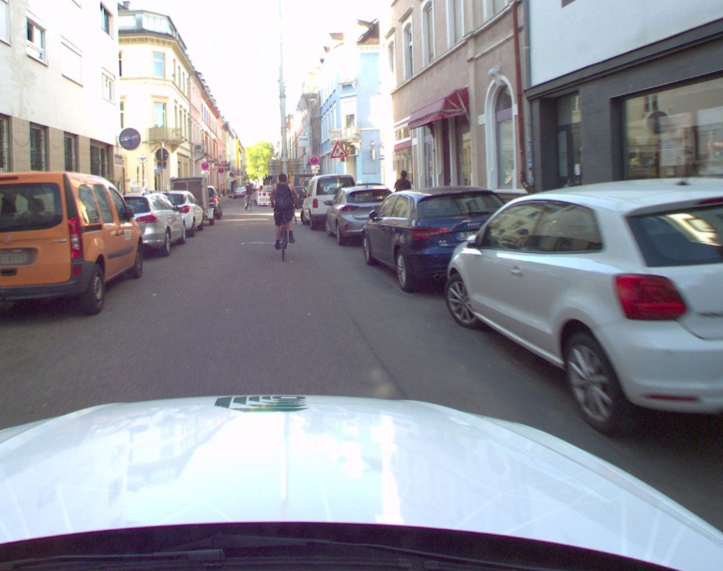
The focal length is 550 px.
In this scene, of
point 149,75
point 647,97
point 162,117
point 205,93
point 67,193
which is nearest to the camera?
point 67,193

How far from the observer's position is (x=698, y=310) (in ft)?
11.3

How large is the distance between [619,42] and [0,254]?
942 centimetres

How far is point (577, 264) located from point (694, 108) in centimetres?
585

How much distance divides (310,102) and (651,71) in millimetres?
42751

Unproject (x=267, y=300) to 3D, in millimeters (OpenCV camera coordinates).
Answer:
(-1307, 200, 7508)

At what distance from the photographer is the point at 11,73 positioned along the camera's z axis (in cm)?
1189

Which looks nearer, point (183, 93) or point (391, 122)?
point (391, 122)

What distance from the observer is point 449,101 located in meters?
14.9

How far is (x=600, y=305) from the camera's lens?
12.1 feet

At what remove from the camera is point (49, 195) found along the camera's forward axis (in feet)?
19.3

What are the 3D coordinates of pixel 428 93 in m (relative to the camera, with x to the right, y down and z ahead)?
(2.16, -6.27, 18.38)

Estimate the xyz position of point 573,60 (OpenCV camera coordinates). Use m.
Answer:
(3.72, -4.00, 10.34)

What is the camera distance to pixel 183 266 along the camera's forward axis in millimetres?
10447

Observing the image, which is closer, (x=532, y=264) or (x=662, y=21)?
(x=532, y=264)

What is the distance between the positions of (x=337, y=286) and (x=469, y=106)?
27.9 feet

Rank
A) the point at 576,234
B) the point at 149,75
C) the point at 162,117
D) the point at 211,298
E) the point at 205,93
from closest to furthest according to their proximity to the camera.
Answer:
the point at 576,234 < the point at 211,298 < the point at 149,75 < the point at 162,117 < the point at 205,93

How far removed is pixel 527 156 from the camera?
40.3ft

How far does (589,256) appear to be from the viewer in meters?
3.89

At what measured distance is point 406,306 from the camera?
729 centimetres

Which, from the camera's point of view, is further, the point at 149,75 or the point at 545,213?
the point at 149,75

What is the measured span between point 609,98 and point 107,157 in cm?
1885

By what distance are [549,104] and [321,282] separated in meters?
6.28
